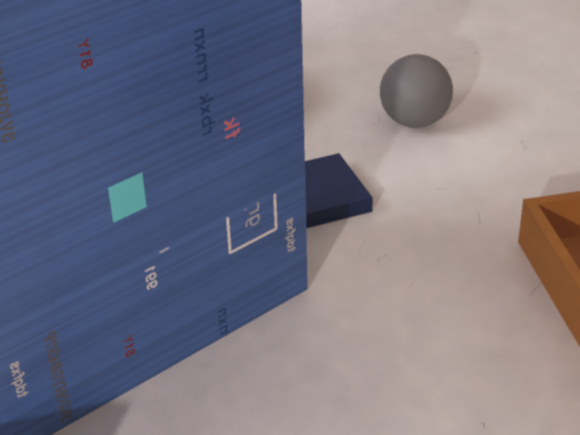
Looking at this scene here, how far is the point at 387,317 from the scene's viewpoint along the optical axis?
540mm

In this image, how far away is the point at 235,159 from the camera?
481 millimetres

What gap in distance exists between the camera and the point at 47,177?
1.380 feet

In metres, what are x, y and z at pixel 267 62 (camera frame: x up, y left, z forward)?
(0.063, 0.009, 0.468)

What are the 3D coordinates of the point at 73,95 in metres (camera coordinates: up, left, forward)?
(0.044, 0.078, 0.411)

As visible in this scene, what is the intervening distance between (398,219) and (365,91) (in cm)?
13.3

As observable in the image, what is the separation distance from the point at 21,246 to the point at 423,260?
22.3 centimetres

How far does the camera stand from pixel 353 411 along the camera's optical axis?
1.616 feet

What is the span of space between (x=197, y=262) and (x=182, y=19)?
11.6 centimetres

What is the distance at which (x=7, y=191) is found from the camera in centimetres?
41.2

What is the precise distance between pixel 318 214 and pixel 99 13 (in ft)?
0.73

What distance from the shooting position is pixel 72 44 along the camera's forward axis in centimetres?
40.1

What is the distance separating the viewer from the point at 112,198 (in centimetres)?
44.6

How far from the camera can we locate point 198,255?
49.4cm

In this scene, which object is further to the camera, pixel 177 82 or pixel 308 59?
pixel 308 59

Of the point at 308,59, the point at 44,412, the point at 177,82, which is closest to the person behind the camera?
the point at 177,82

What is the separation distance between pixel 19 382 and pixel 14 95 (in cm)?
12.7

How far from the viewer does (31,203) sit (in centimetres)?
42.1

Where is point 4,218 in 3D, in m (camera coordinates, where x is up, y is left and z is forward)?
(-0.001, 0.104, 0.416)

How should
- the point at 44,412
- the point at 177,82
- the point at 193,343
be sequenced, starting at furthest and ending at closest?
the point at 193,343
the point at 44,412
the point at 177,82

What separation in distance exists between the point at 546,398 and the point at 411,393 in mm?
59

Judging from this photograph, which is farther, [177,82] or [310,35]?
[310,35]
